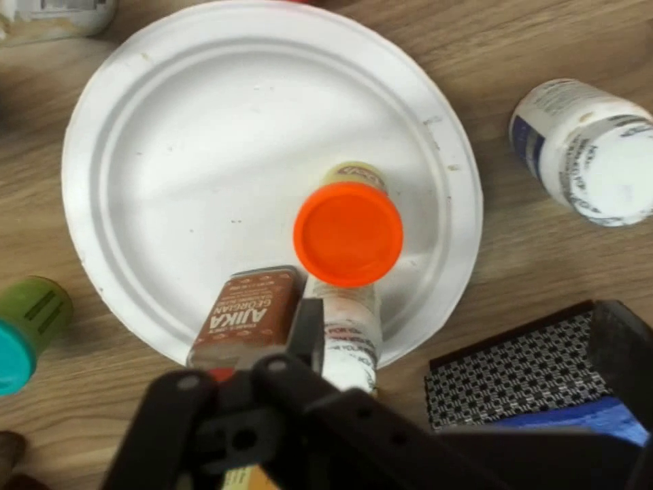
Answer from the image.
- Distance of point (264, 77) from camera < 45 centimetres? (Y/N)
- Y
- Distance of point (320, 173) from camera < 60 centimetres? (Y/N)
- Y
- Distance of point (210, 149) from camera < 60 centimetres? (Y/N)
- Y
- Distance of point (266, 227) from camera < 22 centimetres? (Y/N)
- N
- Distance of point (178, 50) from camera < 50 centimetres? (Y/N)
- Y
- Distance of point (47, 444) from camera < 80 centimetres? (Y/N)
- Y
